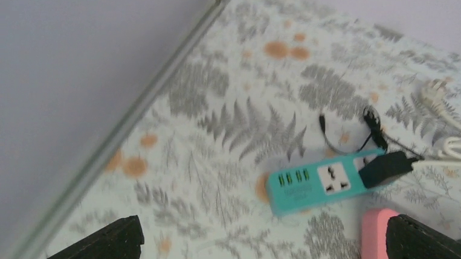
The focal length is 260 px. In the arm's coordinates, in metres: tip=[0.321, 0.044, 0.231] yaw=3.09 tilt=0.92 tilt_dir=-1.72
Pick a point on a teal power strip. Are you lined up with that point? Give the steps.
Teal power strip: at (312, 185)
Spot straight below the gripper: (236, 257)
Offset right in the picture ~ 0.085 m
Offset up in the picture ~ 0.076 m
Picture right, in the arm's axes = (cos(yaw), sin(yaw)) = (cos(3.09), sin(3.09)) = (-0.999, 0.052)
Picture up, in the arm's axes = (-sin(yaw), cos(yaw)) = (-0.052, -0.999)
Move = offset right * picture right + offset up * picture up = 0.085 * (-0.999, 0.052) + 0.076 * (-0.052, -0.999) = (-0.089, -0.072) m
Target = tip + move = (0.321, 0.044) + (-0.089, -0.072) = (0.232, -0.028) m
Length of the move = sqrt((-0.089)**2 + (-0.072)**2) = 0.114 m
Lined up (within 0.02 m)? 0.114 >= 0.02, so no
